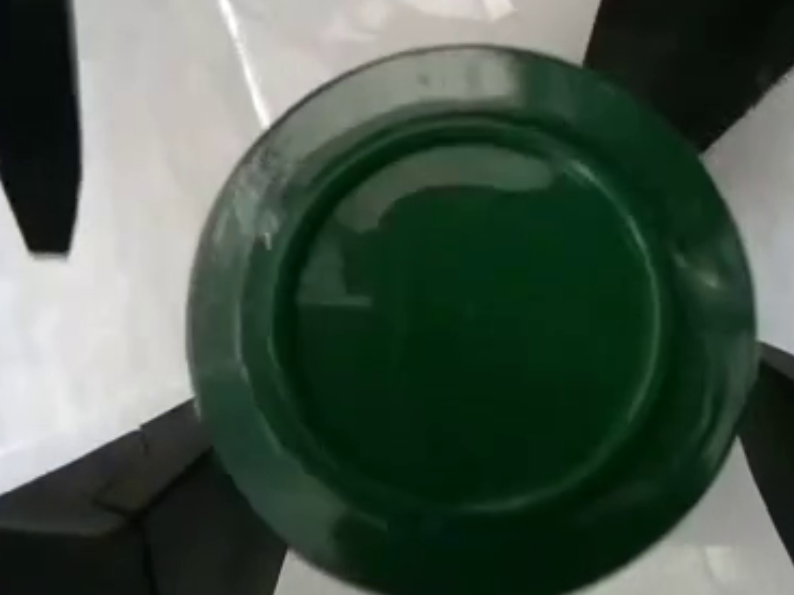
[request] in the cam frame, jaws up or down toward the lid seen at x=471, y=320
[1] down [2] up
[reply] [2]
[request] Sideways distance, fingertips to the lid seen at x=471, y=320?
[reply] left 0.9 centimeters
